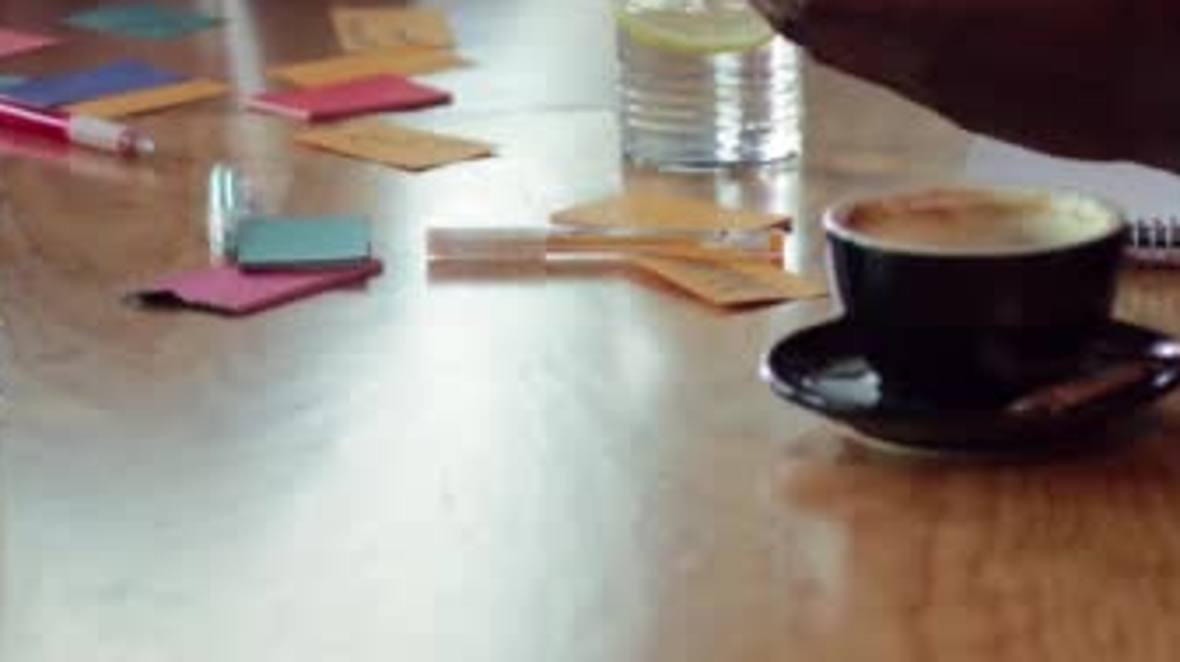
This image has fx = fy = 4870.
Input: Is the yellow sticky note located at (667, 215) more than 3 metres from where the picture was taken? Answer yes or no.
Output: no
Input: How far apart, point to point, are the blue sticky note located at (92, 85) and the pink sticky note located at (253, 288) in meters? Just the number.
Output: 0.31
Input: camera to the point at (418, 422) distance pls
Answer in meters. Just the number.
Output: 1.61
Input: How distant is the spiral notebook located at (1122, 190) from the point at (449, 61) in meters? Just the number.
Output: 0.38
